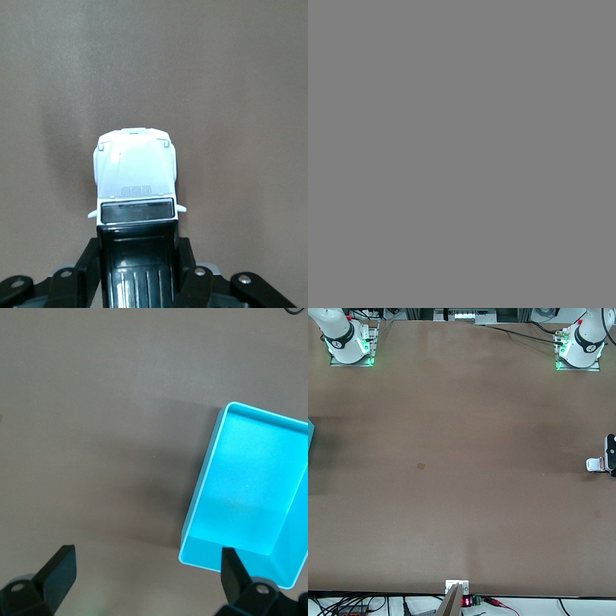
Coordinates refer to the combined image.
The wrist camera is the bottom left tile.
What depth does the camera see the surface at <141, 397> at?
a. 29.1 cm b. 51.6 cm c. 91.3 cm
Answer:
b.
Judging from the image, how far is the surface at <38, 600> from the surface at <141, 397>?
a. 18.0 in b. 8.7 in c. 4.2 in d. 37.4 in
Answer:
a.
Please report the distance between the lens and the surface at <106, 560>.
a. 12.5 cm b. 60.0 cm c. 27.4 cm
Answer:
b.
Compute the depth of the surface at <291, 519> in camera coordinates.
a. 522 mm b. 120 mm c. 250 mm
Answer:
a.
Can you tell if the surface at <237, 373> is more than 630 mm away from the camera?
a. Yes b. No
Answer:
b.
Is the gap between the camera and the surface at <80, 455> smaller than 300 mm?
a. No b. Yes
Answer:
a.
